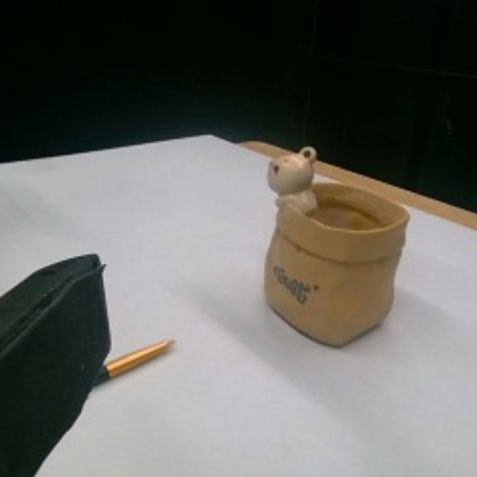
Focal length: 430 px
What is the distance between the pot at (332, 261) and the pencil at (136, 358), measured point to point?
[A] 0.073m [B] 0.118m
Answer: [B] 0.118m
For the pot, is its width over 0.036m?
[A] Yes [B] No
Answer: [A] Yes
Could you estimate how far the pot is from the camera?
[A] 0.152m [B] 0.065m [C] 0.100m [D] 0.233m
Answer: [D] 0.233m
